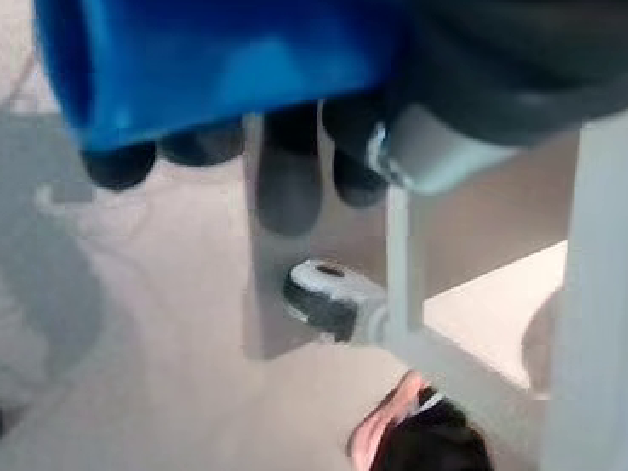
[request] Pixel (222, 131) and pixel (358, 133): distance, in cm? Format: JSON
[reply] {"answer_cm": 5.1}
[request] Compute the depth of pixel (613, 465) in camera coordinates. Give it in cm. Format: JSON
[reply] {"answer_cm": 28.3}
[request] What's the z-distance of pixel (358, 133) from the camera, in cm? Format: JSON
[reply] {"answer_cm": 11.0}
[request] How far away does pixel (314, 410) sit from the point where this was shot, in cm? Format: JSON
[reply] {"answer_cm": 83.8}
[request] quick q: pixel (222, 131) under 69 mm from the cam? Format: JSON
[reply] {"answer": false}
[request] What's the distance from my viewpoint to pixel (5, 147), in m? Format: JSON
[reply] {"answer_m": 0.524}
